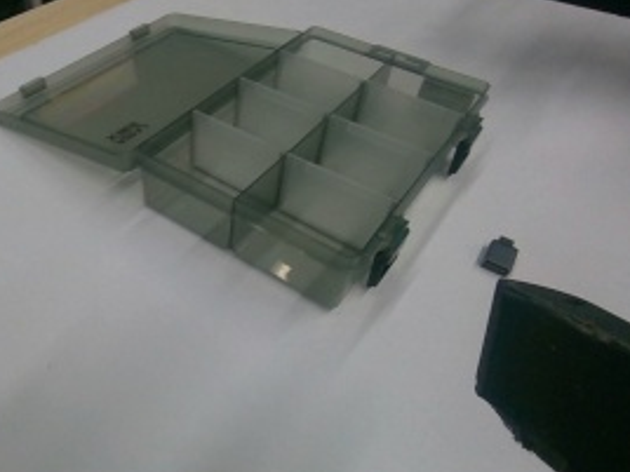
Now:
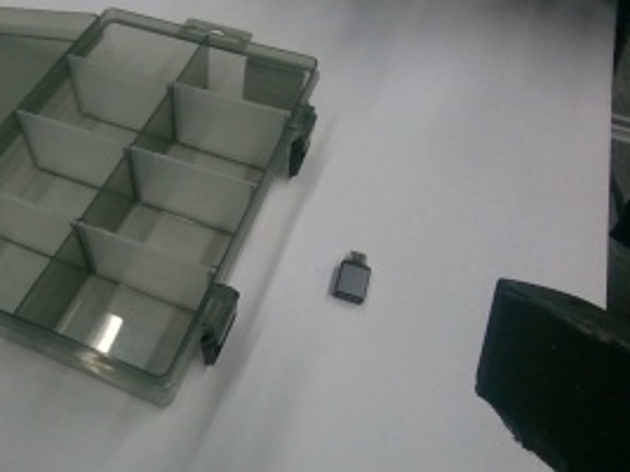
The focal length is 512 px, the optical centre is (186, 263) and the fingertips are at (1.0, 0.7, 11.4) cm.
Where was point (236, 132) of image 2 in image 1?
[412, 125]
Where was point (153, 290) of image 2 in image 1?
[326, 227]
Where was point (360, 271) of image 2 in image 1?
[509, 250]
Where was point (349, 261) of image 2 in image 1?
[499, 242]
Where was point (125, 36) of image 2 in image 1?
[321, 50]
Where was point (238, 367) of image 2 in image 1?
[392, 299]
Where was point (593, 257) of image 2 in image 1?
out of view
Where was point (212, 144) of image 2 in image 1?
[391, 131]
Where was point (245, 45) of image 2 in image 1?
[425, 68]
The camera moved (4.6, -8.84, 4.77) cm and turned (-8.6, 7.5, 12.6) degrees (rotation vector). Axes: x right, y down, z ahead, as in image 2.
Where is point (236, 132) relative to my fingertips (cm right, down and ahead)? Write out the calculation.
In image 1: (412, 125)
Lens distortion: small
Corrected for the turn = (412, 125) rotated by (8.6, -7.5, -12.6) degrees = (303, 7)
Disparity in y = 7 - 132 = -125 px
Pixels from centre = 7 - 263 = -256 px
Depth = (focal length · move down - pixels from centre · move ahead) / disparity = (512 · (-8.84) - (-256) · 4.77) / (-125) = (-4526.08 - (-1221.12)) / (-125) = -3304.96 / (-125) = 26.4 cm
Right of the camera = (x - centre x) · depth / focal length = (236 - 186) · 26.4 / 512 = 2.6 cm
Down from the camera = (y - centre y) · depth / focal length = (132 - 263) · 26.4 / 512 = -6.8 cm
From the fingertips = (right, down, depth) - fingertips = (2.6, -6.8, 26.4) - (1.0, 0.7, 11.4) = (1.6, -7.5, 15.0) cm
Between the fingers? no
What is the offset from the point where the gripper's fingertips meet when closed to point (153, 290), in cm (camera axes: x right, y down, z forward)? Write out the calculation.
In image 1: (326, 227)
Lens distortion: small
Corrected for the turn = (326, 227) rotated by (8.6, -7.5, -12.6) degrees = (240, 128)
Disparity in y = 128 - 290 = -162 px
Pixels from centre = 128 - 263 = -135 px
Depth = (focal length · move down - pixels from centre · move ahead) / disparity = (512 · (-8.84) - (-135) · 4.77) / (-162) = (-4526.08 - (-643.95)) / (-162) = -3882.13 / (-162) = 24.0 cm
Right of the camera = (x - centre x) · depth / focal length = (153 - 186) · 24.0 / 512 = -1.5 cm
Down from the camera = (y - centre y) · depth / focal length = (290 - 263) · 24.0 / 512 = 1.3 cm
From the fingertips = (right, down, depth) - fingertips = (-1.5, 1.3, 24.0) - (1.0, 0.7, 11.4) = (-2.5, 0.6, 12.6) cm
Between the fingers? no
